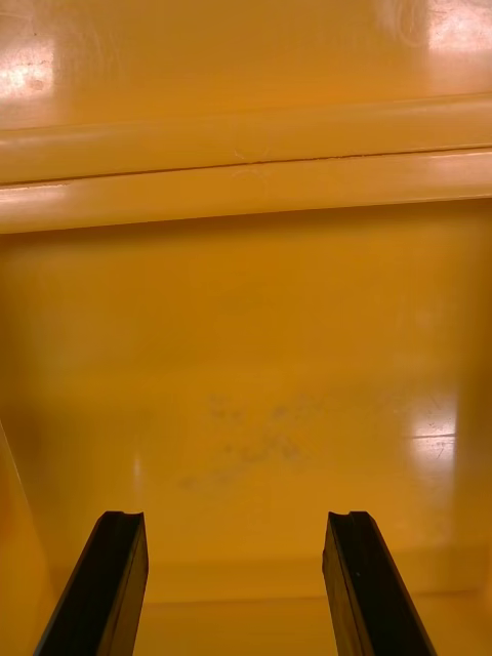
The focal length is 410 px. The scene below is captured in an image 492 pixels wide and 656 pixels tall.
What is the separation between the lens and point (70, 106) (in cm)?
17.8

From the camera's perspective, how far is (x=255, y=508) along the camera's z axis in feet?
0.841

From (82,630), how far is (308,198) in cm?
12.3

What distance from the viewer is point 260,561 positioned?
0.895 feet

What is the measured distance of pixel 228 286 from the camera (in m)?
0.207

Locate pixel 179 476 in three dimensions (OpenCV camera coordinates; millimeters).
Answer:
(-35, 91, 247)

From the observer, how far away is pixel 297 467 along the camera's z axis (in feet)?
0.804

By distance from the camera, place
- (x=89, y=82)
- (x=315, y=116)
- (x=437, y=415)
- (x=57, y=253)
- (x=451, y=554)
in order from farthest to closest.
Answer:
(x=451, y=554)
(x=437, y=415)
(x=57, y=253)
(x=89, y=82)
(x=315, y=116)

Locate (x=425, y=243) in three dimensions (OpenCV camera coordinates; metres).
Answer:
(0.093, -0.042, 0.199)

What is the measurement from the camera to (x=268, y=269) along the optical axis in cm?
20.3

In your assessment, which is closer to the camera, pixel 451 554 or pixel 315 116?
pixel 315 116

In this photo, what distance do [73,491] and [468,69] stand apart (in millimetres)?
306

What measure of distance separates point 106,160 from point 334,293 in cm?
12.7

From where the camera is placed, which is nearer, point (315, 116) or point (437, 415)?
point (315, 116)

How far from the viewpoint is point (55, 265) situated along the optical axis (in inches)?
7.98

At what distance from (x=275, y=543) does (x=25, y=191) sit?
25.1 cm

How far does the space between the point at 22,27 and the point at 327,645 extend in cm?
37.7

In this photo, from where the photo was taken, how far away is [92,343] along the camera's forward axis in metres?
0.217

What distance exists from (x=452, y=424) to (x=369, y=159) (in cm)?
17.6

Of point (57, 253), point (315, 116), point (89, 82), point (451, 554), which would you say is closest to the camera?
point (315, 116)

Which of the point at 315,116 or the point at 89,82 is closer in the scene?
the point at 315,116

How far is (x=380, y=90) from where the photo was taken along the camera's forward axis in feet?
0.577

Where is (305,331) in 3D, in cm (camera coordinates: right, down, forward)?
(3.6, 0.2, 21.5)
